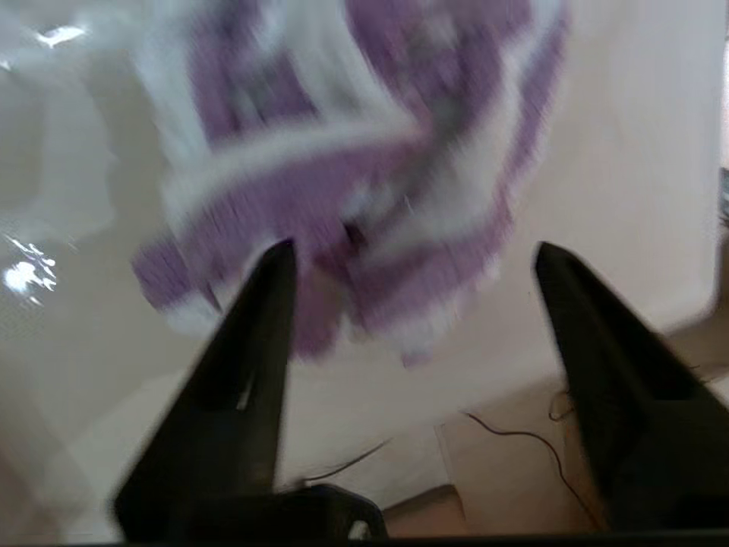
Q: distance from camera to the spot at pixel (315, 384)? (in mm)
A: The spot at pixel (315, 384) has a depth from the camera of 239mm.
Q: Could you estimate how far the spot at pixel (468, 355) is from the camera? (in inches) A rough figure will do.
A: From the viewpoint of this photo, the spot at pixel (468, 355) is 10in away.
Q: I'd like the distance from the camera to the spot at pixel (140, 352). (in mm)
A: Along the camera's viewing axis, the spot at pixel (140, 352) is 222mm out.
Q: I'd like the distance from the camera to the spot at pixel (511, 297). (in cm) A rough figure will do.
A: In this image, the depth of the spot at pixel (511, 297) is roughly 24cm.
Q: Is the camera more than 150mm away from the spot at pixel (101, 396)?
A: Yes.
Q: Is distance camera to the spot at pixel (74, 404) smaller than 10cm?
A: No.
